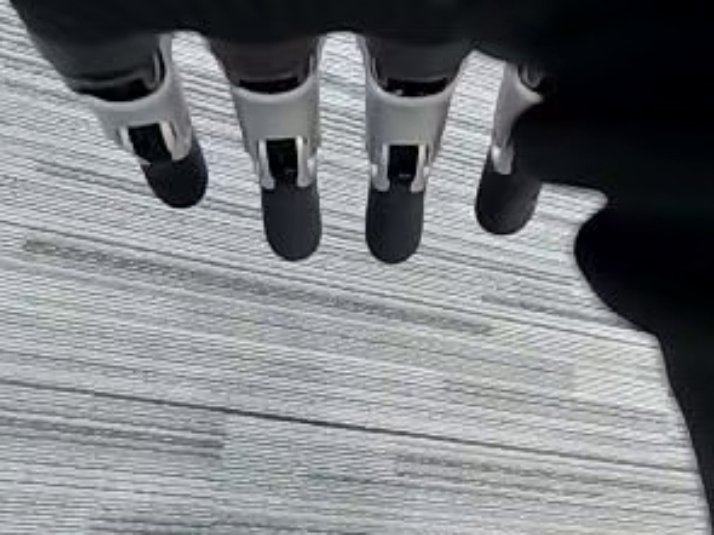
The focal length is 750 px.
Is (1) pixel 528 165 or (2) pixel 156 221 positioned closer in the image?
(1) pixel 528 165

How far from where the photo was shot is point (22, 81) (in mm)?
616

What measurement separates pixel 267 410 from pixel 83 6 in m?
0.521

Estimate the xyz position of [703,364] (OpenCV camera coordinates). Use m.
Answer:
(0.028, 0.008, 0.059)

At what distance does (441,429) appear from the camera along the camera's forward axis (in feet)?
2.068

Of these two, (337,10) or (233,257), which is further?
(233,257)

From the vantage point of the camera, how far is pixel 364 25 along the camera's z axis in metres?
0.088

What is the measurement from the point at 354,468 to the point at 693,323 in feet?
1.840

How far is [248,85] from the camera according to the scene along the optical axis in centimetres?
14.6

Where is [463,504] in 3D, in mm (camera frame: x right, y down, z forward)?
(91, 202, 624)

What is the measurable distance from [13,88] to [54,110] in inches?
1.33

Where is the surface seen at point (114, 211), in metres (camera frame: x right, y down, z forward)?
(-0.194, -0.044, 0.613)

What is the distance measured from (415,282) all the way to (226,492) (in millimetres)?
236

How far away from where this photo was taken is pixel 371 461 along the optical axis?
0.601m

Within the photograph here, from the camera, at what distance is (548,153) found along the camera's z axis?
2.64 inches

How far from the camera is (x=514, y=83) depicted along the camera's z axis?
13.3 centimetres

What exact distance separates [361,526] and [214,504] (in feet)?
0.388

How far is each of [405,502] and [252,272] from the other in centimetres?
22.8

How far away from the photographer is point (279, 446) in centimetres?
58.2

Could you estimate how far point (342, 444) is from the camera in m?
0.596

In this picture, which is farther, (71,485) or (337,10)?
(71,485)
